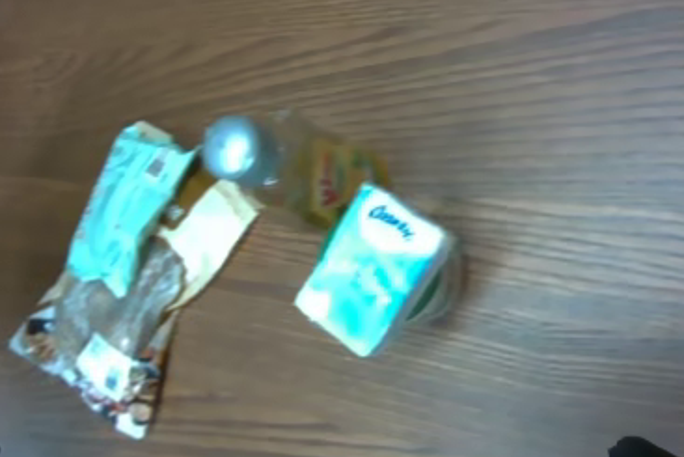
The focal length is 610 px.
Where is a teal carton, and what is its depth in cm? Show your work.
Location: (368, 271)
Edge pixels: (336, 339), (419, 215)
Size in pixels = sqrt((419 - 336)^2 + (339 - 215)^2) = 149 px
Actual size ≈ 7.5 cm
Depth = focal length * actual size / size in pixels = 610 * 7.5 / 149 = 30.7 cm
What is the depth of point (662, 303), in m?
0.34
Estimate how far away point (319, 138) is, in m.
0.33
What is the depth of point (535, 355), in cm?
36.6
